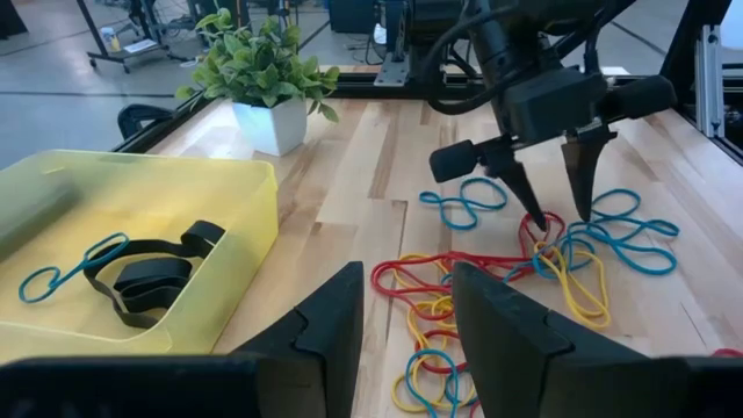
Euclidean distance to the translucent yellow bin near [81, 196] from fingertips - 42.6 cm
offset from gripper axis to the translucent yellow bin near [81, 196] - 31.9 cm to the left / 6.3 cm down
